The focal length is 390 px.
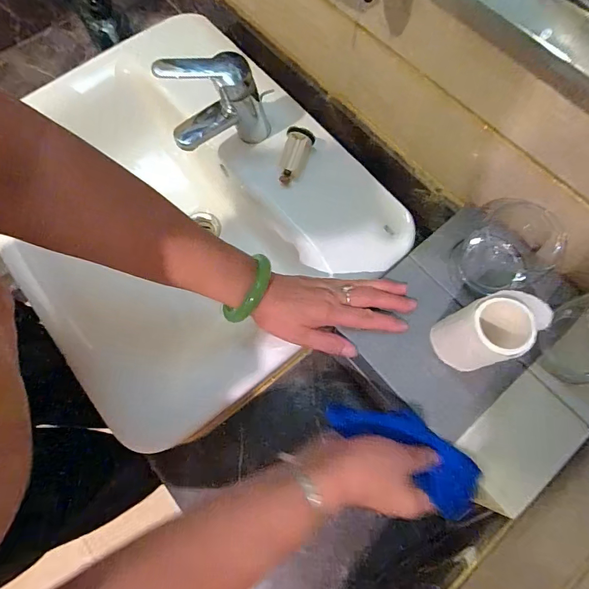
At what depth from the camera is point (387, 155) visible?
534mm

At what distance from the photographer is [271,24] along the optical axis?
58.1cm

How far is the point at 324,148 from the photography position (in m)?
0.520

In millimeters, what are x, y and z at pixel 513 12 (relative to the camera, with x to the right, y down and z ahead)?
(156, -201, 276)

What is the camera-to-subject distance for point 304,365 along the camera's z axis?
0.524 metres

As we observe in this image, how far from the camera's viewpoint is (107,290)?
0.522 m

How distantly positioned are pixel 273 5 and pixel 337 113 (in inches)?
6.90

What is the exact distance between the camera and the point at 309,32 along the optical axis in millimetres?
535

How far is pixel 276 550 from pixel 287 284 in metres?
0.234

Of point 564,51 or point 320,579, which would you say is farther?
point 320,579

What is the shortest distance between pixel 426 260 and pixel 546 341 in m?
0.142

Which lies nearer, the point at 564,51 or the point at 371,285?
the point at 564,51

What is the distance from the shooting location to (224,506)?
0.938 ft

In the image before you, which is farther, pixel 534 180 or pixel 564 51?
pixel 534 180

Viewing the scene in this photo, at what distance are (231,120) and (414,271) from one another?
28.6 centimetres

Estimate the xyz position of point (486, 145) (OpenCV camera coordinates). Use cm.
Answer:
(20.2, -15.8, 40.8)

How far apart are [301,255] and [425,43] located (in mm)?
261

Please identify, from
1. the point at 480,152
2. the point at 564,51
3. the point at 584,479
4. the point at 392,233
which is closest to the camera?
the point at 564,51

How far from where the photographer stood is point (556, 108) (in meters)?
0.325

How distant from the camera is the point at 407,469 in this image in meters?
0.333

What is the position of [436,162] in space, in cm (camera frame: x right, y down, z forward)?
(17.7, -16.5, 48.3)

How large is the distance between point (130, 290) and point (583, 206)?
52.6 cm

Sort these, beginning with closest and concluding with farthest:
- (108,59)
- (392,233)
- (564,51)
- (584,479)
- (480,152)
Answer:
(564,51)
(584,479)
(480,152)
(392,233)
(108,59)
